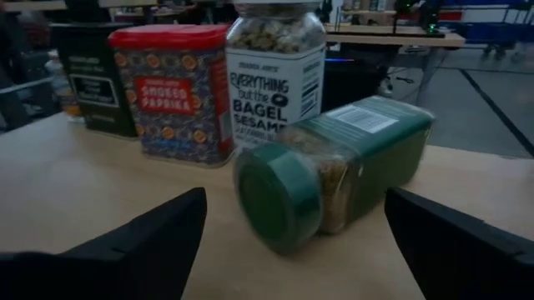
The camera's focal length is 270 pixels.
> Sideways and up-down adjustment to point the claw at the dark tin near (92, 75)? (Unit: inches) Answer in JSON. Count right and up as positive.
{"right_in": -5.4, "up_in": 1.5}
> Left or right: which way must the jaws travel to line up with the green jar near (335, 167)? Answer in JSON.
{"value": "right"}
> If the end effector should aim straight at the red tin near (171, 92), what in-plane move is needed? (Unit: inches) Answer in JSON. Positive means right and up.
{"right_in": -2.7, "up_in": 1.3}
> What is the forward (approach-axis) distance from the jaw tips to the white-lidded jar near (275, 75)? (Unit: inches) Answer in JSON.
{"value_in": 1.4}
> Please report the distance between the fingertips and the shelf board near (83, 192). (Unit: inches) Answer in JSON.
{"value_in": 5.1}
